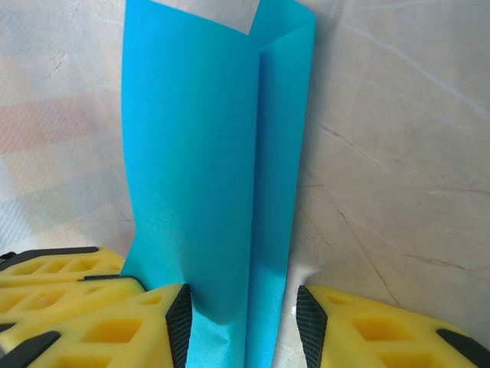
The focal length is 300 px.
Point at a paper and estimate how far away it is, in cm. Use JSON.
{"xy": [215, 93], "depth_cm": 6.7}
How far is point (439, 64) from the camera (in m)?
0.051
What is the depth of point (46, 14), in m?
0.131
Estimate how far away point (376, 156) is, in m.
0.064
